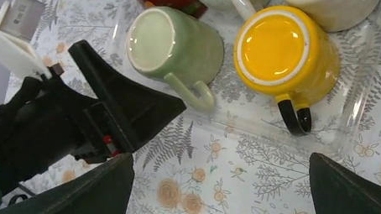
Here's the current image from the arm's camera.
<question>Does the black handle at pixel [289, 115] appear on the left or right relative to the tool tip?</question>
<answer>right</answer>
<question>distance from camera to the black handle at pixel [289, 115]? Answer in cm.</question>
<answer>30.7</answer>
